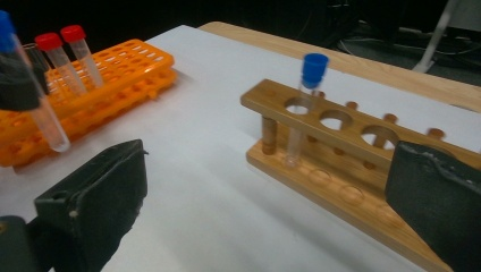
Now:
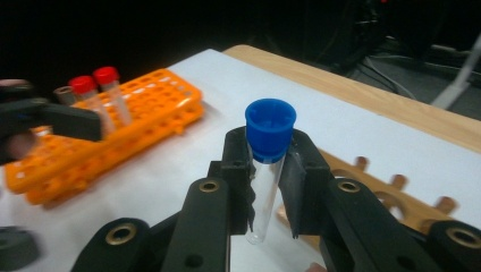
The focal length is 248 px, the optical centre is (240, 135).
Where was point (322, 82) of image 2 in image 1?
[292, 50]
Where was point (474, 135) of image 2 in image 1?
[427, 87]
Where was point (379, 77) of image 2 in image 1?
hidden
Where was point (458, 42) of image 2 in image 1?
[423, 24]
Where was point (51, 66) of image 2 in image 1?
hidden
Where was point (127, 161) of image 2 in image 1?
[101, 126]
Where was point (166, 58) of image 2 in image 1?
hidden
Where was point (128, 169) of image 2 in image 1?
[102, 132]
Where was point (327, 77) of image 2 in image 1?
[297, 46]
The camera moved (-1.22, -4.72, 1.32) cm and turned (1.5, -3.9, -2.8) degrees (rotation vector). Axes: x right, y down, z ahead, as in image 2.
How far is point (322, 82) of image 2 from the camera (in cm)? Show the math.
In image 1: (292, 50)
Lens distortion: small
Without the rotation = (292, 50) rotated by (-1.5, 3.9, 2.8) degrees = (313, 59)
Shift in y = 59 - 82 = -23 px
Pixels from centre = 59 - 135 = -76 px
Depth = (focal length * move down - pixels from centre * move ahead) / shift = (248 * (-4.72) - (-76) * 1.32) / (-23) = (-1170.56 - (-100.32)) / (-23) = -1070.24 / (-23) = 46.5 cm
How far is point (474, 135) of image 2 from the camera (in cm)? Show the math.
In image 1: (427, 87)
Lens distortion: small
Without the rotation = (427, 87) rotated by (-1.5, 3.9, 2.8) degrees = (456, 101)
Shift in y = 101 - 135 = -34 px
Pixels from centre = 101 - 135 = -34 px
Depth = (focal length * move down - pixels from centre * move ahead) / shift = (248 * (-4.72) - (-34) * 1.32) / (-34) = (-1170.56 - (-44.88)) / (-34) = -1125.68 / (-34) = 33.1 cm
